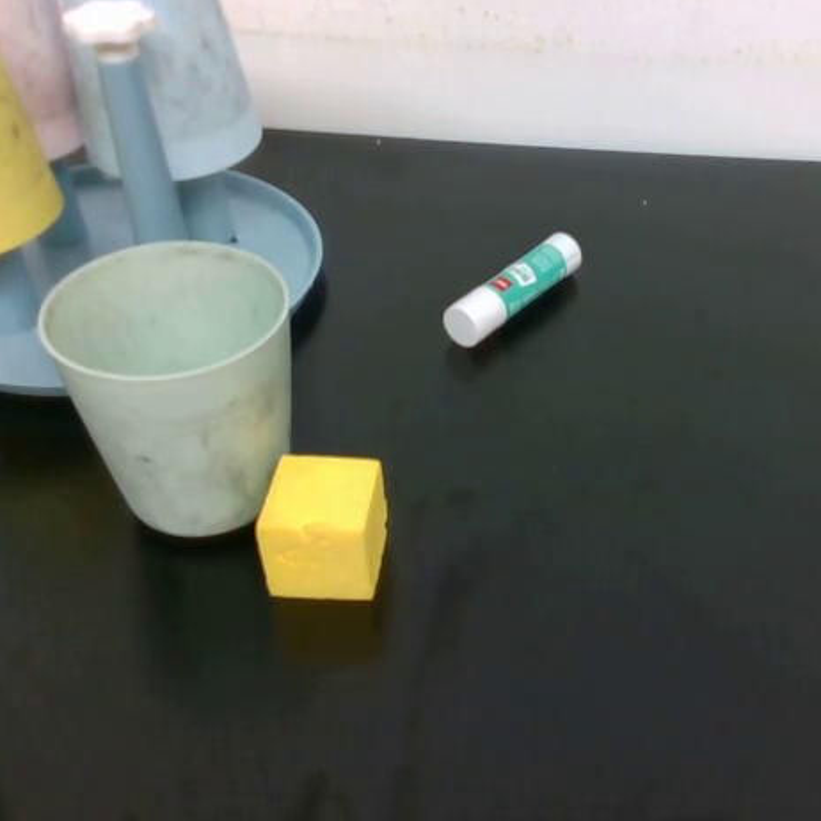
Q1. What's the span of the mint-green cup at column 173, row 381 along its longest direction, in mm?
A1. 106

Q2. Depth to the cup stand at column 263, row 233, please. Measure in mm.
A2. 539

